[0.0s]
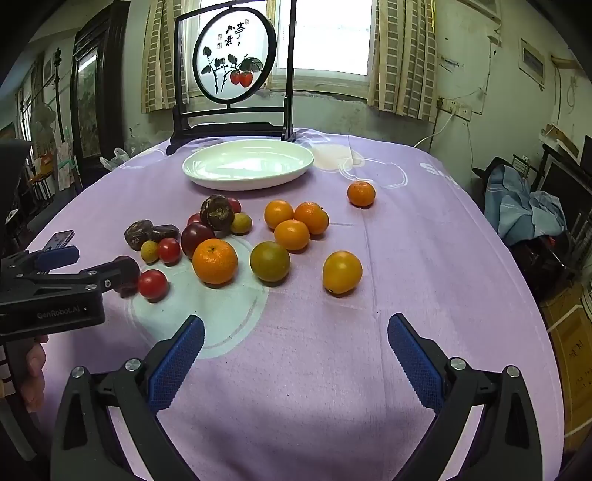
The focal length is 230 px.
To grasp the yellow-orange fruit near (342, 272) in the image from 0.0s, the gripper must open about 0.038 m.
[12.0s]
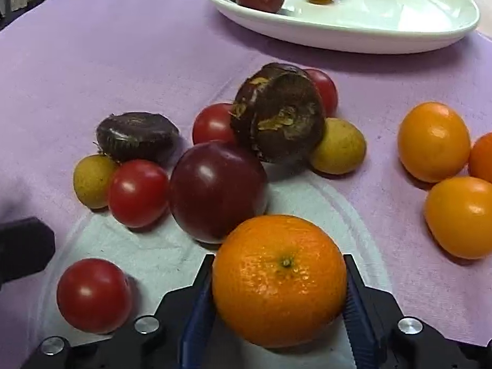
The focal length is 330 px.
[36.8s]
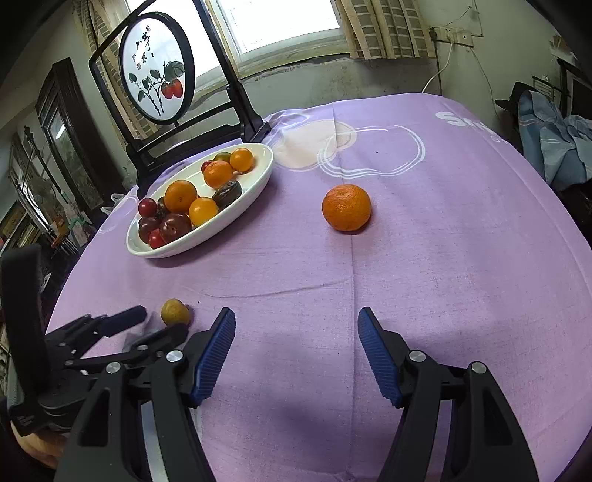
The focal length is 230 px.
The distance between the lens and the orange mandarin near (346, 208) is 0.183 m.
